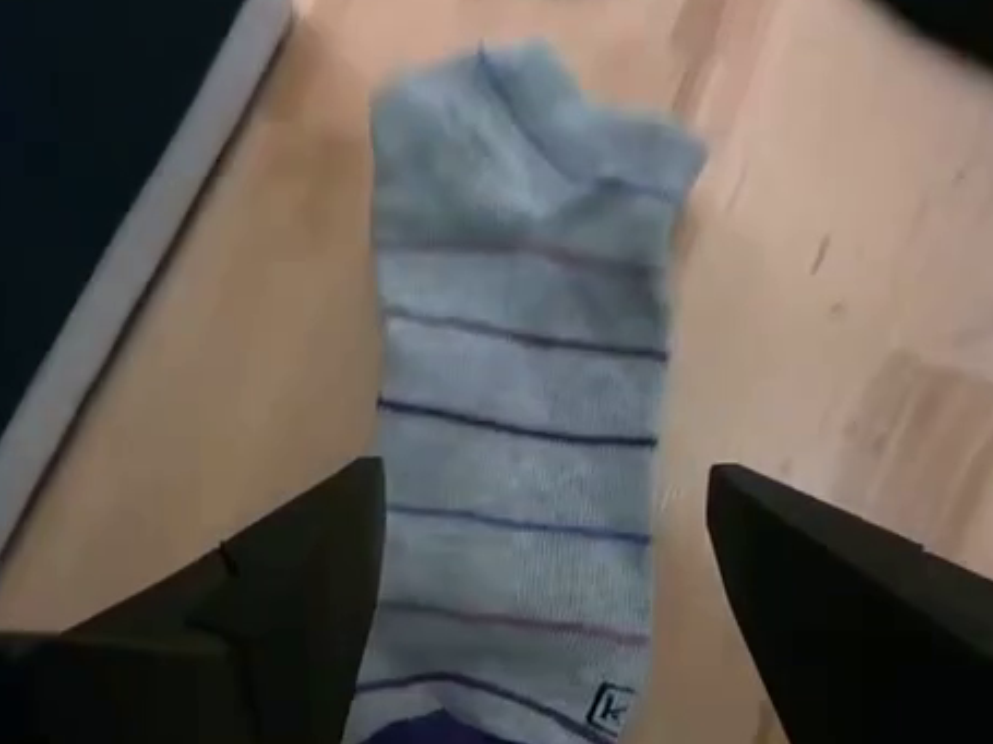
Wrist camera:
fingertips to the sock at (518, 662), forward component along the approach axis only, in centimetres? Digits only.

5.2

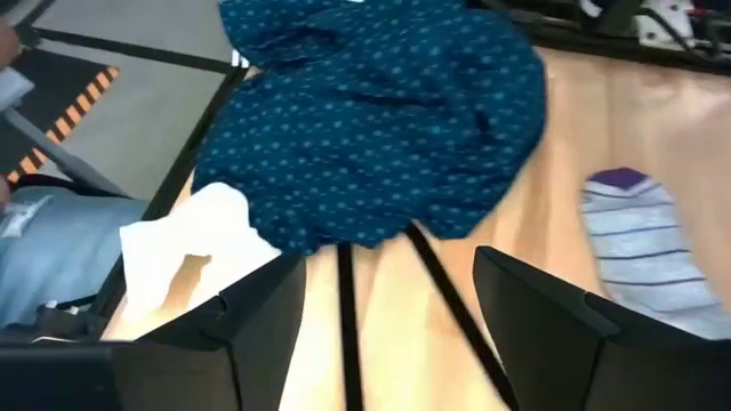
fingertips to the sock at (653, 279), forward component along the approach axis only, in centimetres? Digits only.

14.6

